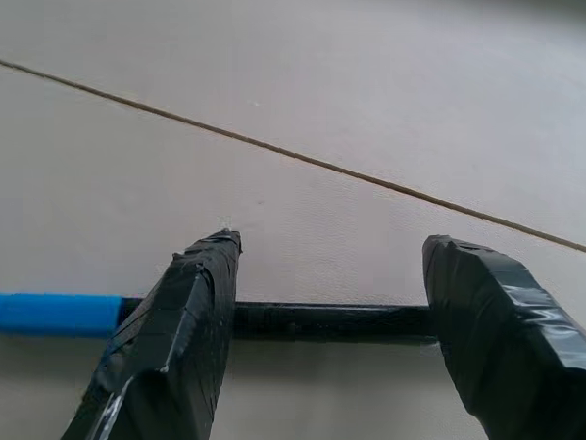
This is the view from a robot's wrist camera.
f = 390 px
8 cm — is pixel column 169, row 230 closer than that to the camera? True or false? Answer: false
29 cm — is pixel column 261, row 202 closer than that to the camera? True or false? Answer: true
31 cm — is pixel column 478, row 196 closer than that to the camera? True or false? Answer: true
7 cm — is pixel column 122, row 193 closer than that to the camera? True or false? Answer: false
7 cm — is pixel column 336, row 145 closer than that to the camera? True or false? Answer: false
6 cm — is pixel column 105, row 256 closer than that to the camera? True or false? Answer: false
